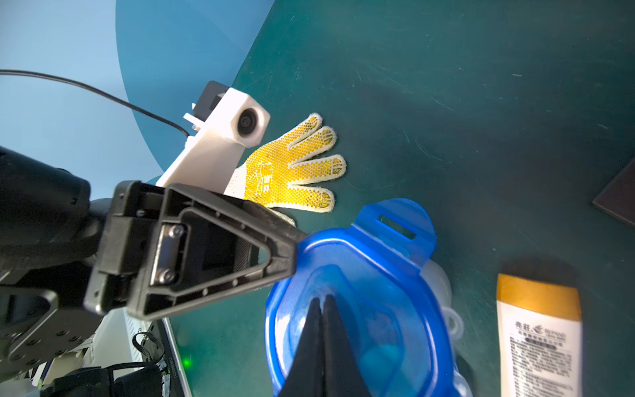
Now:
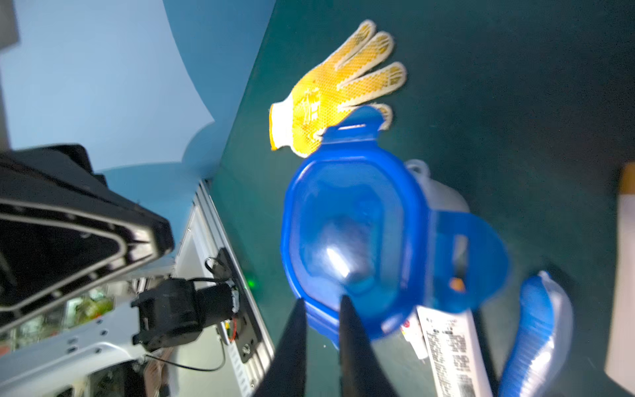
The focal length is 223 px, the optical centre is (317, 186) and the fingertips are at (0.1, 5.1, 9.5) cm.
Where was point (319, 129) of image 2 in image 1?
[270, 202]
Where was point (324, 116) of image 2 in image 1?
[275, 190]
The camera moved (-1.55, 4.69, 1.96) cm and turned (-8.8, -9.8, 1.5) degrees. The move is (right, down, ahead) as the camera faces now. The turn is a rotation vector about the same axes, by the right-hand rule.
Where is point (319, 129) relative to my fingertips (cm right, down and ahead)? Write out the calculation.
Match in image 1: (270, 202)
Lens distortion: small, but non-square pixels can throw off triangulation
Depth ~ 31.4 cm
Right of the camera ~ 0.3 cm
Down from the camera ~ -7.5 cm
Offset = (right, down, depth) - fingertips = (0.3, -7.5, 31.4) - (0.1, 5.1, 9.5) = (0.2, -12.6, 21.9) cm
Between the fingers? no
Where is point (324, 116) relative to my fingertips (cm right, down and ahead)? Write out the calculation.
Match in image 1: (275, 190)
Lens distortion: small, but non-square pixels can throw off triangulation
Depth ~ 31.3 cm
Right of the camera ~ 0.9 cm
Down from the camera ~ -9.1 cm
Offset = (right, down, depth) - fingertips = (0.9, -9.1, 31.3) - (0.1, 5.1, 9.5) = (0.8, -14.2, 21.8) cm
Between the fingers? no
